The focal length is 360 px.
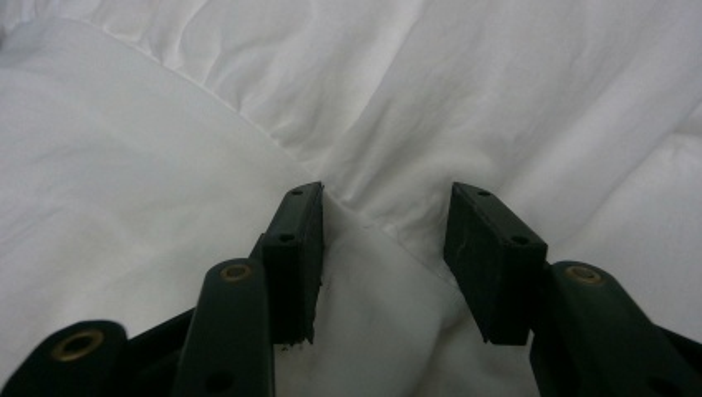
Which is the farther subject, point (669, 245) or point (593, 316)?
point (669, 245)

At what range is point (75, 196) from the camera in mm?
142

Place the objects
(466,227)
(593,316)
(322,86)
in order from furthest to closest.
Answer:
(322,86), (466,227), (593,316)

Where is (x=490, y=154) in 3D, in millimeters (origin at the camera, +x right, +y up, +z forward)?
(42, 13, 109)

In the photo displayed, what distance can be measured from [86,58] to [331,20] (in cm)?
12.5

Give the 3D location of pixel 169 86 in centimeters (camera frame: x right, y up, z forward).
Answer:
(-7.6, 4.7, 15.2)

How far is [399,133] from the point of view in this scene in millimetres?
113

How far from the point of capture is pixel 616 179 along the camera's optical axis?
0.104 metres

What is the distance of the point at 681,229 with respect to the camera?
0.101 metres

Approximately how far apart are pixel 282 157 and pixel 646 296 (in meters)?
0.118

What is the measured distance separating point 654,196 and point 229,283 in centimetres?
11.8

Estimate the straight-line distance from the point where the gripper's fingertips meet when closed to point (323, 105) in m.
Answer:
0.045

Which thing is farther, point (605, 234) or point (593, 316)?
point (605, 234)

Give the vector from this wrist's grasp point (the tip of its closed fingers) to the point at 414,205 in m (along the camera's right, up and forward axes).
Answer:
(0.011, 0.004, -0.002)

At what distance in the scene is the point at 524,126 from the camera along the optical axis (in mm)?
108

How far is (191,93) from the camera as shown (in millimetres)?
147

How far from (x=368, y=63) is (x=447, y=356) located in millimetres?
94

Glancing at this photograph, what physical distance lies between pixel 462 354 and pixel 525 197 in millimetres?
49

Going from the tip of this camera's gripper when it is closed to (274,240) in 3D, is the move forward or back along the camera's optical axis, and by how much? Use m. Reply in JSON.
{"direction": "back", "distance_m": 0.038}

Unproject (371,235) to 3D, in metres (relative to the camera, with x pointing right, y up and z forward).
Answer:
(0.007, -0.012, 0.115)

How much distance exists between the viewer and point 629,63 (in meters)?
0.108

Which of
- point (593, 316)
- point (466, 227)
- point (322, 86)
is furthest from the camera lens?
point (322, 86)

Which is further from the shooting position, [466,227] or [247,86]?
[247,86]

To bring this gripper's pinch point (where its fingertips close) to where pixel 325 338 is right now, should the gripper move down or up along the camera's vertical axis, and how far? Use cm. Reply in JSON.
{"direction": "down", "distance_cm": 3.3}

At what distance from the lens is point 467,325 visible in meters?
0.098

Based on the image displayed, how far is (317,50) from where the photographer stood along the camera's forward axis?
130mm

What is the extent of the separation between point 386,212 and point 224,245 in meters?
0.056
